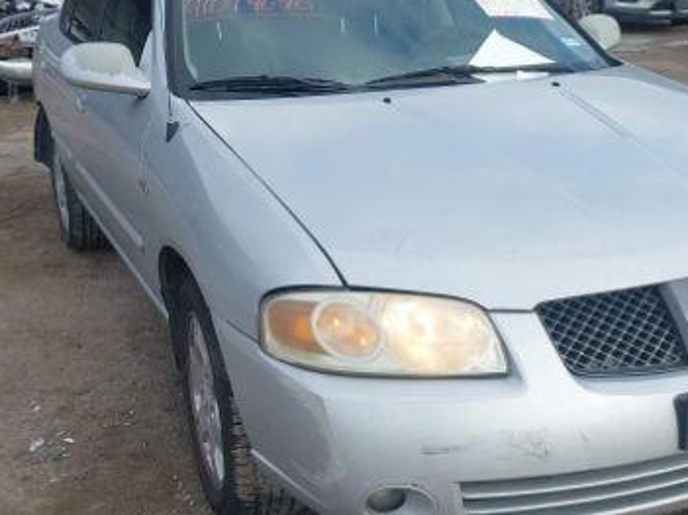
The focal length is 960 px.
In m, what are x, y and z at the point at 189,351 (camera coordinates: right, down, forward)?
(-0.43, 0.27, 2.79)

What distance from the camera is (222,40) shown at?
3097mm

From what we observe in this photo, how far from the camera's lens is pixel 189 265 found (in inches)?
99.2

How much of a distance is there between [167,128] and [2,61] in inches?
236

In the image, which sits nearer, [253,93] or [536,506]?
[536,506]

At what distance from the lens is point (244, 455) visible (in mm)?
2443

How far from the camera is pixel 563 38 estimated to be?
3.52 meters

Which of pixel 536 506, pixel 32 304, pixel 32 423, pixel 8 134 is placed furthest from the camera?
pixel 8 134

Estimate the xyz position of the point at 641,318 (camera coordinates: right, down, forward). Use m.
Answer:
(0.63, 0.13, 1.99)

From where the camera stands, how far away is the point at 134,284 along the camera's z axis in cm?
452

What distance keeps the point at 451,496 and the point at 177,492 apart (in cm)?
118

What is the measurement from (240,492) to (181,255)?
635mm

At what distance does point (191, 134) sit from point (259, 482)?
0.96 metres

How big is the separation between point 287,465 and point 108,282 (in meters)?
2.64

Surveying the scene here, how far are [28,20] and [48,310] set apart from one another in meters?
4.80

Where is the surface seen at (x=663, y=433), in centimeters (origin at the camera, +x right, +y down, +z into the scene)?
(66, 37, 193)

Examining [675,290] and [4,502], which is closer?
[675,290]

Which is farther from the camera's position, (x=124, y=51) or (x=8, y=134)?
(x=8, y=134)

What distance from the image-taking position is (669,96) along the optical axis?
307 cm

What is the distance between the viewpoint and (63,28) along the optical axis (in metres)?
4.65

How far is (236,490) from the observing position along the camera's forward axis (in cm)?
250

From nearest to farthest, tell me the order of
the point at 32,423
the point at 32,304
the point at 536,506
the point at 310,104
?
the point at 536,506, the point at 310,104, the point at 32,423, the point at 32,304

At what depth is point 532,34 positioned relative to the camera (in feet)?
11.3
